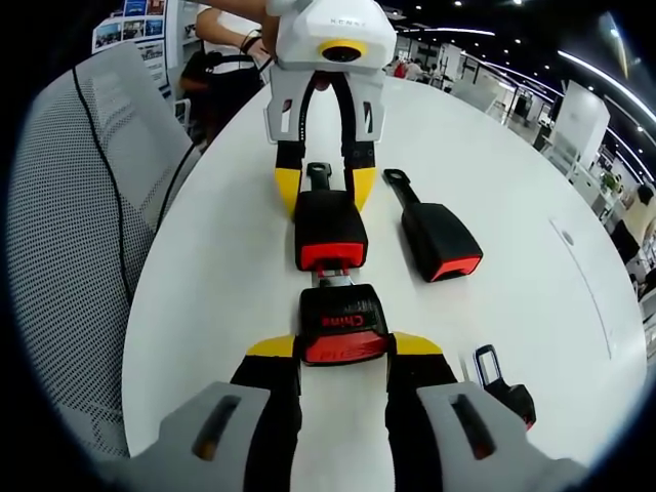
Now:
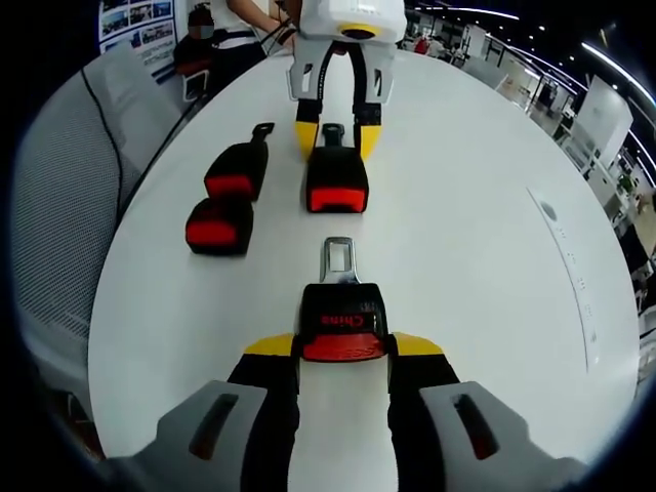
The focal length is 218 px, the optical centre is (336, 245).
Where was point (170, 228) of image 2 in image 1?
[235, 308]
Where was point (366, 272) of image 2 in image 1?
[483, 333]
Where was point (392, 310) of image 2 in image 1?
[504, 359]
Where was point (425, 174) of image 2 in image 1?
[487, 225]
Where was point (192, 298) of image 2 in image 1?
[317, 408]
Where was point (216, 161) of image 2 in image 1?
[301, 217]
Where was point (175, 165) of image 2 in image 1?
[207, 209]
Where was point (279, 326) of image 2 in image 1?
hidden
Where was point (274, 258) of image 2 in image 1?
hidden
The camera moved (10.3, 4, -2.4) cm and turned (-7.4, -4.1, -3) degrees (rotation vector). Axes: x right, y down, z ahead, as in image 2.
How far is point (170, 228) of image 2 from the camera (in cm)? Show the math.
In image 1: (235, 308)
Lens distortion: too large to triangulate
Depth ≈ 17.0 cm
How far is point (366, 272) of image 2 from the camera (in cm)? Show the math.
In image 1: (483, 333)
Lens distortion: too large to triangulate
Depth ≈ 16.0 cm
